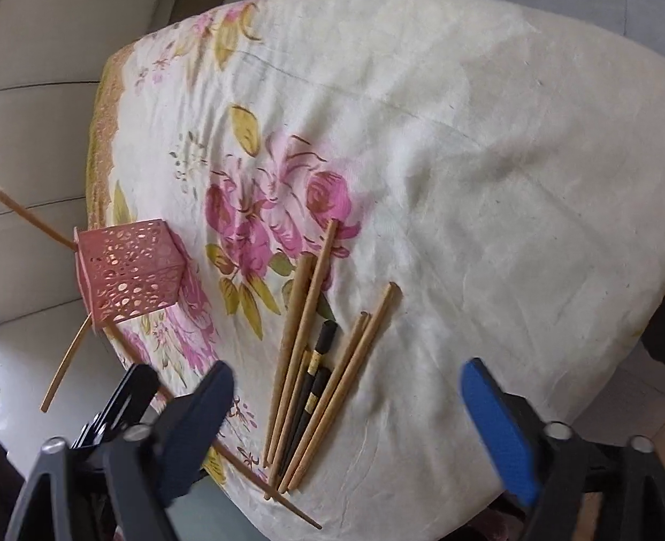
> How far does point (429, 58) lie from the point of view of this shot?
The camera is 0.117 m from point (429, 58).
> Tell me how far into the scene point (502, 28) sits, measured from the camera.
About 0.093 m from the camera.
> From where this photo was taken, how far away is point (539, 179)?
Estimated at 0.103 m.
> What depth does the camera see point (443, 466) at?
0.157 m or so.
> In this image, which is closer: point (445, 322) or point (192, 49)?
point (445, 322)
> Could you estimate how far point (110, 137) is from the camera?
Point (110, 137) sits about 0.412 m away.
